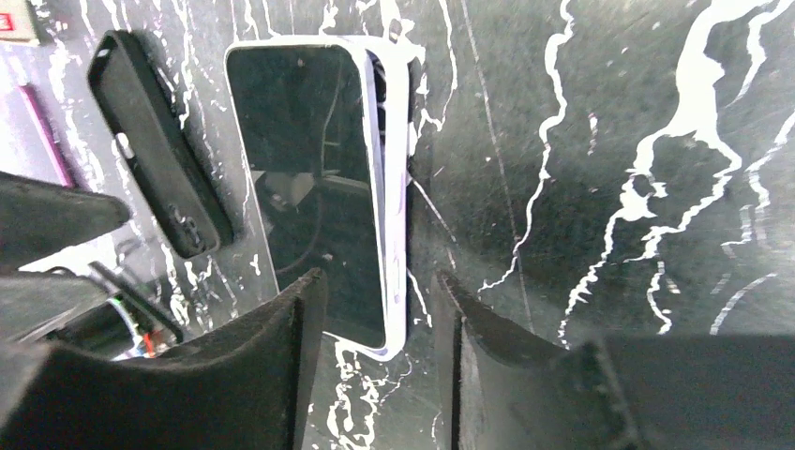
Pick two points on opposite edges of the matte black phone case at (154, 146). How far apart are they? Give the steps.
True size ≈ 15.1 cm
Edges: (102, 40), (206, 251)
Size in pixels = √((206 − 102)² + (251 − 40)²) = 235 px
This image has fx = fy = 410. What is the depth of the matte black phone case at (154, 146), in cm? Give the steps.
Distance = focal length × true size ÷ size in pixels = 410 × 15.1 ÷ 235 = 26.3 cm
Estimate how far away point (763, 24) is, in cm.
9.4
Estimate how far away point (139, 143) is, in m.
0.30
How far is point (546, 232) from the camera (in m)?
0.14
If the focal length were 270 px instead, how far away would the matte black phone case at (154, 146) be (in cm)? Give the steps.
Distance = focal length × true size ÷ size in pixels = 270 × 15.1 ÷ 235 = 17.3 cm
